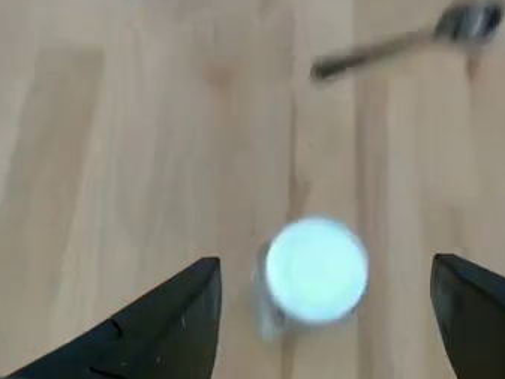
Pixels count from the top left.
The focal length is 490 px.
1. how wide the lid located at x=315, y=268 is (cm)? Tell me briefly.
From the image, the width of the lid located at x=315, y=268 is estimated at 4.5 cm.
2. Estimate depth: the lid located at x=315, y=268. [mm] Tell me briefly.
From the viewpoint of this photo, the lid located at x=315, y=268 is 211 mm away.
